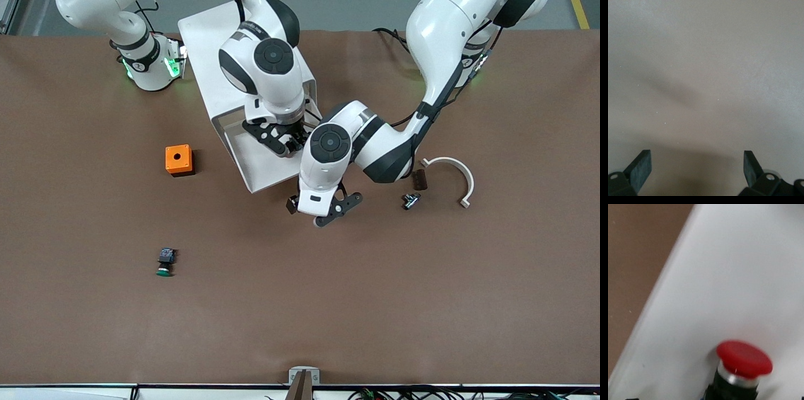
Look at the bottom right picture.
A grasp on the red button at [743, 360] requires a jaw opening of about 0.024 m.
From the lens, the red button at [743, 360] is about 0.184 m away.
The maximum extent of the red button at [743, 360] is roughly 0.041 m.
